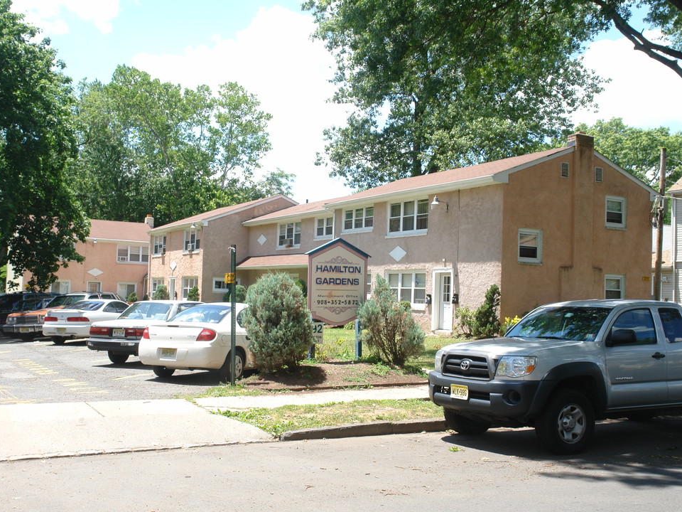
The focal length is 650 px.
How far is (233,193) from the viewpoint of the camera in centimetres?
5948

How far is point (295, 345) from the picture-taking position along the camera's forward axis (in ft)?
38.2

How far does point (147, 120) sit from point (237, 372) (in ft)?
170

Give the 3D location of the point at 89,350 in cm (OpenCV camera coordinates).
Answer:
(-710, 267, 1820)

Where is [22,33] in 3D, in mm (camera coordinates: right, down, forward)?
(-13839, -9673, 27991)

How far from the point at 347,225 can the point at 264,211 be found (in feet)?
37.0

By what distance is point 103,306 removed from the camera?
2057 cm

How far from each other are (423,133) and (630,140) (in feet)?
83.2

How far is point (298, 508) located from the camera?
211 inches

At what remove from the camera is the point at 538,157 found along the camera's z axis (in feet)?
74.7

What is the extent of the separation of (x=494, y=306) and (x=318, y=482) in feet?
52.2

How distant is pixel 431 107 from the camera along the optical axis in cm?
3707

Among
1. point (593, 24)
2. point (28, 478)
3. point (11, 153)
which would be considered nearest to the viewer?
point (28, 478)

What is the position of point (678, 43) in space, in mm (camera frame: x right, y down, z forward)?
(8185, -5157, 15811)

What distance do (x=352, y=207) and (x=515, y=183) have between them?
28.6 ft

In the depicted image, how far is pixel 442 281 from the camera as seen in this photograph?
2381cm

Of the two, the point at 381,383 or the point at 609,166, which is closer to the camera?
the point at 381,383

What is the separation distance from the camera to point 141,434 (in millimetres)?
7776

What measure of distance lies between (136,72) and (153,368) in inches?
2002

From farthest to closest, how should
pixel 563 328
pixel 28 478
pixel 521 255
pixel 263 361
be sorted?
pixel 521 255 → pixel 263 361 → pixel 563 328 → pixel 28 478

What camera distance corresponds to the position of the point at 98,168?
57150mm

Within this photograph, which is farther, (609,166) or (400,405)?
(609,166)

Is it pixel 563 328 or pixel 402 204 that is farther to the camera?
pixel 402 204
